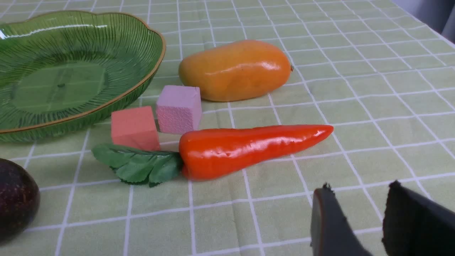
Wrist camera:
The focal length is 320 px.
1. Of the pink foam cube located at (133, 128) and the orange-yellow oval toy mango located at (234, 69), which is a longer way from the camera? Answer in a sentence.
The orange-yellow oval toy mango is deeper.
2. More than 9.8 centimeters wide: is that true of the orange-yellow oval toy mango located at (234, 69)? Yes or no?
No.
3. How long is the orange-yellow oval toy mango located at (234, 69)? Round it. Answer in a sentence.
My estimate is 12 centimeters.
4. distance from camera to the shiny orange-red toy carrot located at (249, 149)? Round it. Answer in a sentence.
The camera is 28 centimeters from the shiny orange-red toy carrot located at (249, 149).
